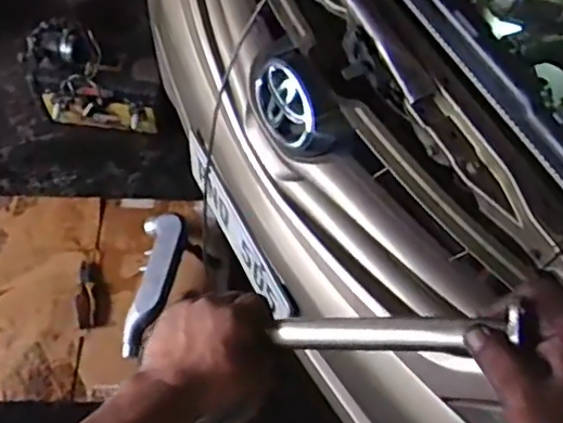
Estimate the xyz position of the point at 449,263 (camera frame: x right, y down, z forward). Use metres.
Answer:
(0.201, 0.061, 0.785)

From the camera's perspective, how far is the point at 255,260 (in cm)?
108.5

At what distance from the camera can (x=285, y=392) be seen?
4.256 feet

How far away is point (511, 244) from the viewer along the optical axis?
2.508ft

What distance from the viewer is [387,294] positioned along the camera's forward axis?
2.779 ft

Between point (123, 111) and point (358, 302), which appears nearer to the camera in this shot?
point (358, 302)

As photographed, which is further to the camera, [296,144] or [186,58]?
[186,58]

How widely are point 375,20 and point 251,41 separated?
194 millimetres

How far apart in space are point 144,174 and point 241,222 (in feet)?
2.665

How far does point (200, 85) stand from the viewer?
3.715ft

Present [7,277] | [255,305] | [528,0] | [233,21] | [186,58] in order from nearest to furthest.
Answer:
[255,305] < [528,0] < [233,21] < [186,58] < [7,277]

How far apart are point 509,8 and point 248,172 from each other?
1.441ft

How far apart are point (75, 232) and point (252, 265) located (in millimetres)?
802

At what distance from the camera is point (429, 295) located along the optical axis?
808 millimetres

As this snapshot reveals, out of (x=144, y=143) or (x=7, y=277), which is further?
(x=144, y=143)

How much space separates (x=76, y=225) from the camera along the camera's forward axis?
1757 millimetres

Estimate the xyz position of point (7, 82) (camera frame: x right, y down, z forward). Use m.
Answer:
(-0.799, -0.374, 1.940)

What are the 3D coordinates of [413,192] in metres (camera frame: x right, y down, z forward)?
(0.162, -0.023, 0.806)

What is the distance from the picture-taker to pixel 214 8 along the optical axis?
107.7 centimetres

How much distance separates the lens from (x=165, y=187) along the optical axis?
183.0 cm

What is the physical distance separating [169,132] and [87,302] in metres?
0.524

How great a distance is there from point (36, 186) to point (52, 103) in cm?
23.3

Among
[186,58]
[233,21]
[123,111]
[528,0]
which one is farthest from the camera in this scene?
[123,111]
